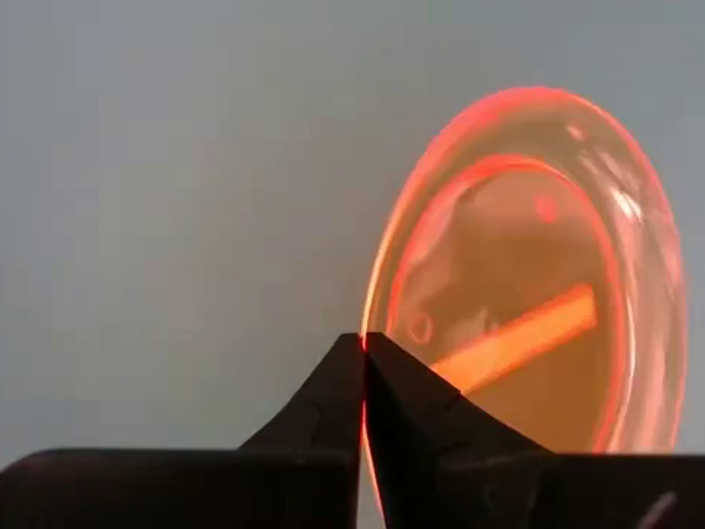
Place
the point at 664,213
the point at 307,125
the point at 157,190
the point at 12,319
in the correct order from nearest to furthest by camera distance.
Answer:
1. the point at 12,319
2. the point at 157,190
3. the point at 307,125
4. the point at 664,213

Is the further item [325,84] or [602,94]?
[602,94]

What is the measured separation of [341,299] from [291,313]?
0.064 ft

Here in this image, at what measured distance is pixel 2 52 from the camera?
0.498ft

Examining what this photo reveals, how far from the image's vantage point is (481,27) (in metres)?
0.22

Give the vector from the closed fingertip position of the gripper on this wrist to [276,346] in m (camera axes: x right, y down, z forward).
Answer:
(-0.028, 0.008, 0.055)

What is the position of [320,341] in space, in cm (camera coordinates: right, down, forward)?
(-1.2, 2.8, 17.1)

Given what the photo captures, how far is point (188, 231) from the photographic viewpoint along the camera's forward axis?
162 mm

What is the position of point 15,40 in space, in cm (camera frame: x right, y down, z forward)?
(-11.6, -7.7, 15.4)

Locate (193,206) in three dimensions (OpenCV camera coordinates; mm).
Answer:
(-57, -20, 164)

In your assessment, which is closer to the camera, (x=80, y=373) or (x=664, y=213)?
(x=80, y=373)

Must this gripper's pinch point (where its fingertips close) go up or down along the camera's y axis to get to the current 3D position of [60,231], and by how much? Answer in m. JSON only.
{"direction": "up", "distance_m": 0.031}

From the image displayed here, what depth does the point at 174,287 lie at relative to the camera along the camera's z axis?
15.7cm

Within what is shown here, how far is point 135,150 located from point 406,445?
14.0 cm

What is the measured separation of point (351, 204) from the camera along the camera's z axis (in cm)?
18.4

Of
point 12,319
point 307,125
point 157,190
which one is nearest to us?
point 12,319

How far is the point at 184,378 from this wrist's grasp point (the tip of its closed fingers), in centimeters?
7.4

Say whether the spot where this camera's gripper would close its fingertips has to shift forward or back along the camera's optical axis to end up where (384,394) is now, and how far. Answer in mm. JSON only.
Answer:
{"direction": "back", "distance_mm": 28}

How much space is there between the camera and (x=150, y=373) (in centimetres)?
15.0

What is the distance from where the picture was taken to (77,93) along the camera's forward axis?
6.20 inches

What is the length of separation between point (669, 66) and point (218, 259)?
0.25 m

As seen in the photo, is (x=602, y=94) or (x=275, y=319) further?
(x=602, y=94)

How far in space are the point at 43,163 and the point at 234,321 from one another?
0.271ft

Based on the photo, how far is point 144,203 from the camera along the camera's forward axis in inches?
6.25

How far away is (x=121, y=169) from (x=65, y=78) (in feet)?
0.12

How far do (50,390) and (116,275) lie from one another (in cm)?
4.1

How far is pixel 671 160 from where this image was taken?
24.5 cm
